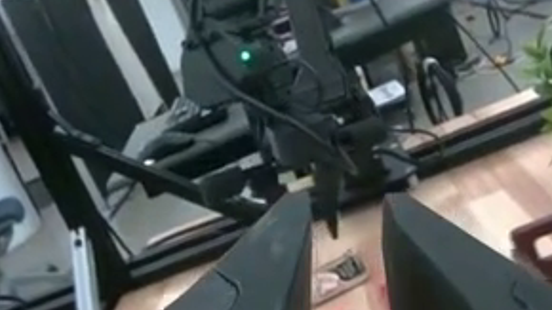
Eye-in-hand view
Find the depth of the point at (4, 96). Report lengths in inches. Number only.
30.2
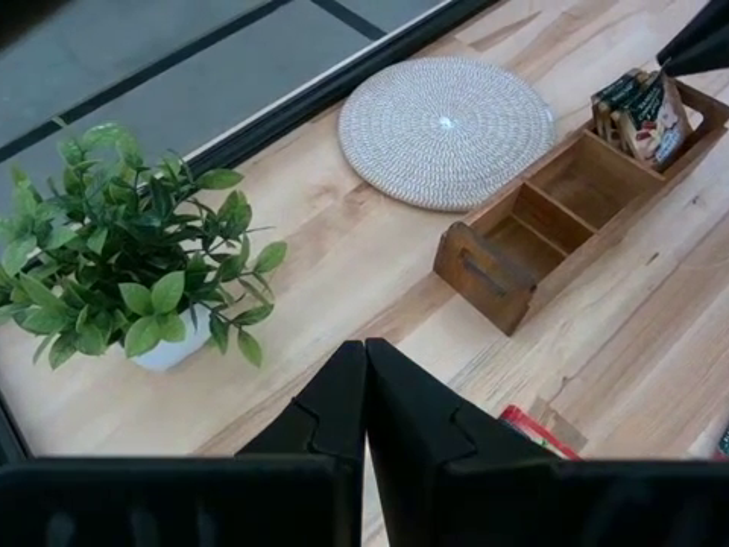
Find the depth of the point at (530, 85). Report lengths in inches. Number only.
20.2
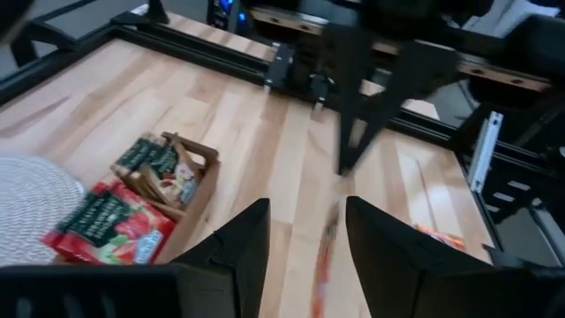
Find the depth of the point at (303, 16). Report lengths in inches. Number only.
6.7
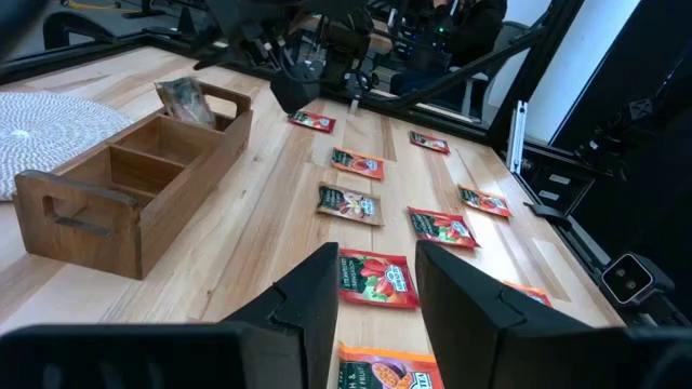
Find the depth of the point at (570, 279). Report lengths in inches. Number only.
16.0
